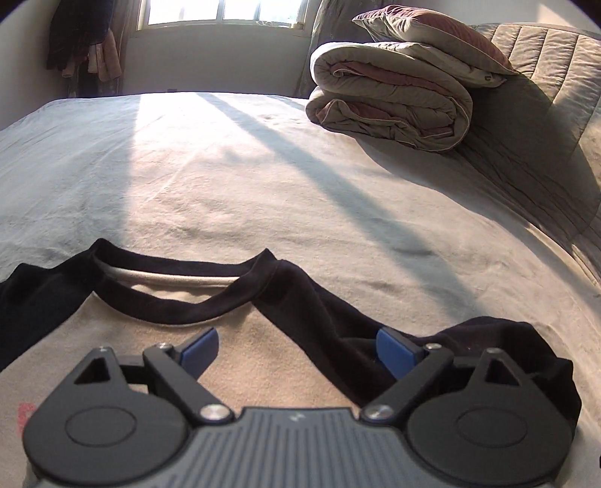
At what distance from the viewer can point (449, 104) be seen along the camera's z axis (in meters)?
0.630

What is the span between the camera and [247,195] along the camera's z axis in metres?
0.334

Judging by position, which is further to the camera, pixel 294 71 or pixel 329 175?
pixel 294 71

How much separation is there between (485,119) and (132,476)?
40.24 inches

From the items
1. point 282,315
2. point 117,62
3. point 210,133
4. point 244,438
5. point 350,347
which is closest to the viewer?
point 244,438

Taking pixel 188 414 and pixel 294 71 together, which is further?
pixel 294 71

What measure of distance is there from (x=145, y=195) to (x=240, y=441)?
331mm

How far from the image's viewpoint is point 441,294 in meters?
0.248

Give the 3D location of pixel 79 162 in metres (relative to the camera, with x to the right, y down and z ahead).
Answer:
(-0.390, -0.184, 0.367)

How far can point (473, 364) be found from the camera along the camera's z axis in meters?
0.080

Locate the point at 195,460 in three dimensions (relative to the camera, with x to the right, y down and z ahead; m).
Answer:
(-0.021, 0.040, 0.044)

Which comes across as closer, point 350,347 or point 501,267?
point 350,347

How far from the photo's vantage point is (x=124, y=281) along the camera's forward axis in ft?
0.646

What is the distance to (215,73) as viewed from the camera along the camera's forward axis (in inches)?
68.75

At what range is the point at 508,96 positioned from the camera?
1.848 feet

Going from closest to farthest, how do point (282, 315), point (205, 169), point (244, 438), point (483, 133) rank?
1. point (244, 438)
2. point (282, 315)
3. point (205, 169)
4. point (483, 133)

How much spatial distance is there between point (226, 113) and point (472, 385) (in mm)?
820

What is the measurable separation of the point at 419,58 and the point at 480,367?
0.843 meters

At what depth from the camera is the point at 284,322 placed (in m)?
0.195

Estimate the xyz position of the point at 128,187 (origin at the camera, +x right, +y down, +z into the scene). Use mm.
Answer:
(-224, -103, 316)

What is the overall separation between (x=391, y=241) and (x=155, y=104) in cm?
90.7

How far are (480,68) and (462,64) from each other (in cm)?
7.8

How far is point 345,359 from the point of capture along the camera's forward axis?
16.9 centimetres
